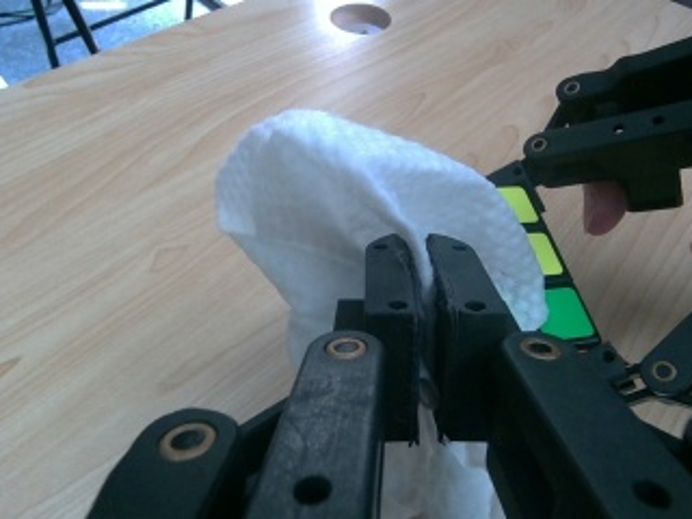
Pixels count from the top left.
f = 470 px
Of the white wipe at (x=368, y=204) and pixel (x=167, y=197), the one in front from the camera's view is the white wipe at (x=368, y=204).
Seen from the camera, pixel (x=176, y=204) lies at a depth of 259 mm.
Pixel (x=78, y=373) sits 202 mm from the camera.
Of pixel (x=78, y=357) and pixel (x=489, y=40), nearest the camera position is pixel (x=78, y=357).
